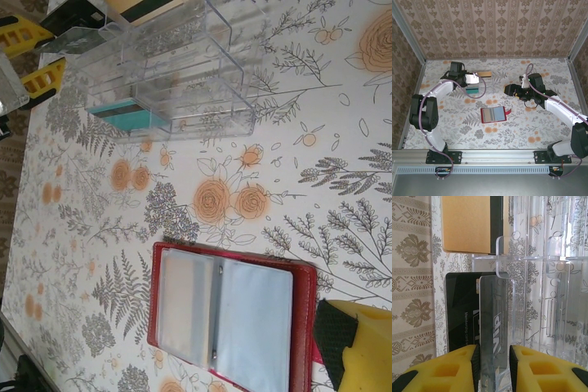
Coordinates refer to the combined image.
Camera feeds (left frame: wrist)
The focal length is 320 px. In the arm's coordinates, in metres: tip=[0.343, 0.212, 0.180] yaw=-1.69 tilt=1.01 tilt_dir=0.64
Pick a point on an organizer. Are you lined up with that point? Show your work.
Organizer: pixel (168, 74)
Going straight down, the gripper lands at: (349, 287)
Gap right in the image ≈ -0.147 m
Gap up in the image ≈ 0.224 m
Image right, in the arm's axes = (cos(yaw), sin(yaw)) = (cos(-1.69), sin(-1.69)) = (-0.119, -0.993)
Image up, in the arm's axes = (-sin(yaw), cos(yaw)) = (0.993, -0.119)
Move = gap right × image right + gap up × image up = -0.147 × (-0.119, -0.993) + 0.224 × (0.993, -0.119) = (0.240, 0.119) m
New position = tip + move = (0.343, 0.212) + (0.240, 0.119) = (0.583, 0.331) m
Distance to move = √(0.240² + 0.119²) = 0.268 m
Lined up (within 0.02 m)? 0.268 ≥ 0.02, so no
